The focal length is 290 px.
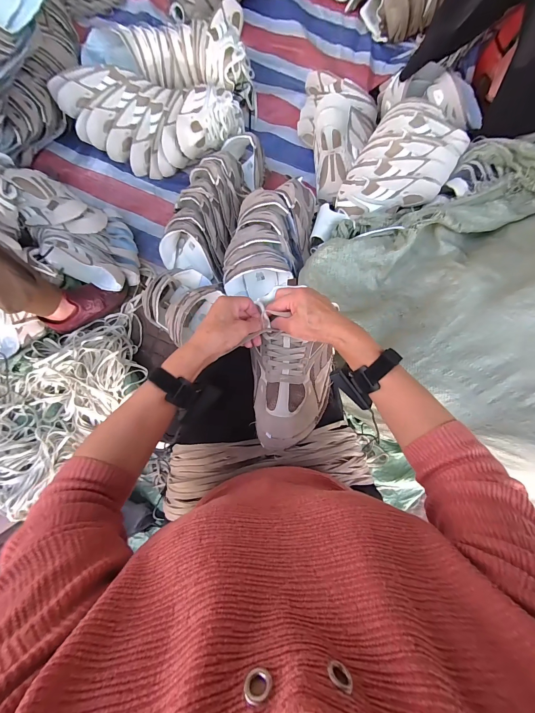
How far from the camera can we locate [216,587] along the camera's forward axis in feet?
0.613

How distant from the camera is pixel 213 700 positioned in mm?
138

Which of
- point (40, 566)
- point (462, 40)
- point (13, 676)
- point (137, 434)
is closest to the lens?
point (13, 676)

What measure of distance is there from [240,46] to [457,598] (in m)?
1.138

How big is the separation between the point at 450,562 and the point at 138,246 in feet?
3.200

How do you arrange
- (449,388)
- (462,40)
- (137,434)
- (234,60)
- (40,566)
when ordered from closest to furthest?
(40,566) → (137,434) → (449,388) → (462,40) → (234,60)

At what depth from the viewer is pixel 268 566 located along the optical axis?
21.2 centimetres

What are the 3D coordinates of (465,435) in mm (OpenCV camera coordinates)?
(220, 89, 326)

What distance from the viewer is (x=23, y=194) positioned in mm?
708

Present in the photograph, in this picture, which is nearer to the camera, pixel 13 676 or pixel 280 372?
pixel 13 676

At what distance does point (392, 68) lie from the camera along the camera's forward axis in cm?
92.7

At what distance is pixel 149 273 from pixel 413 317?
0.732 meters

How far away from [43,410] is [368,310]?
88.0 centimetres

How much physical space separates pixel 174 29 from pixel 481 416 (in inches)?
46.89

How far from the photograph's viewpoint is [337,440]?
0.470 meters

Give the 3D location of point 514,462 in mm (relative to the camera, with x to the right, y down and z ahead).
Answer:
(454, 194, 536)

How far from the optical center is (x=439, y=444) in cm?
32.4

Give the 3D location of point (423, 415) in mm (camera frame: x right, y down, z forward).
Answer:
(184, 69, 344)

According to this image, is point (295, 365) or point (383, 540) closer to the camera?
point (383, 540)

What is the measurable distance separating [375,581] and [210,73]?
110.5cm

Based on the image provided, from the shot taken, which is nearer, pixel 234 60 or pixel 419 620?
pixel 419 620

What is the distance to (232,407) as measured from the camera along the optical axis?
0.521m

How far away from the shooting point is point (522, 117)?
0.670m
